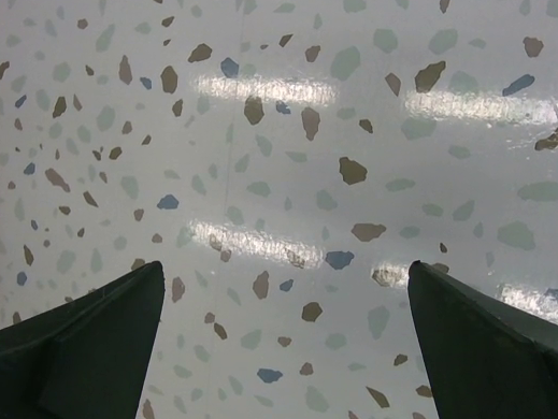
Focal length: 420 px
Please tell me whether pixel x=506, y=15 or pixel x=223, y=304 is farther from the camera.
pixel x=223, y=304
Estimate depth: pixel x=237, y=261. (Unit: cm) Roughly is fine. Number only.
30
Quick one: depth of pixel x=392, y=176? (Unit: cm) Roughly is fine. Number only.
25
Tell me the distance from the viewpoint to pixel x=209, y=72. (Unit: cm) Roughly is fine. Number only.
29
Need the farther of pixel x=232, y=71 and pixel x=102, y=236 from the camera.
pixel x=102, y=236
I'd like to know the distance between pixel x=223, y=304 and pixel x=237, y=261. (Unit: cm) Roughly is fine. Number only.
4
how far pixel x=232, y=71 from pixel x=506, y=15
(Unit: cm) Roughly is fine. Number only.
16
